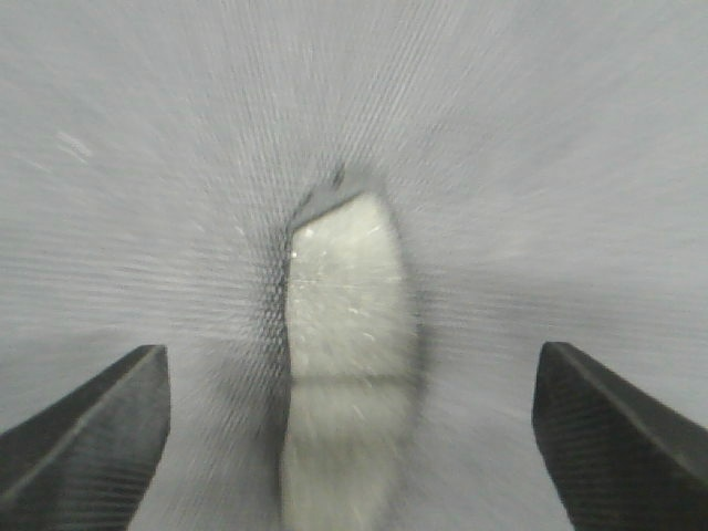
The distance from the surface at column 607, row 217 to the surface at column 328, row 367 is 4 in.
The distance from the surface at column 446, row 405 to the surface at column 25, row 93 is 6 in.
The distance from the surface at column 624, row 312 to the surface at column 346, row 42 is 5 in.
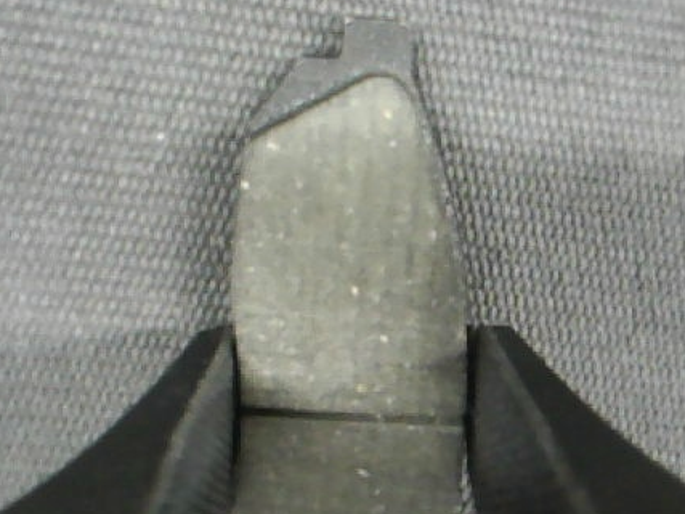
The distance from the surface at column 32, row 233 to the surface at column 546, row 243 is 3 in.
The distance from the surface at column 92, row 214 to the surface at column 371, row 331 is 2 in.
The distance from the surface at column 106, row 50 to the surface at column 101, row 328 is 2 in.
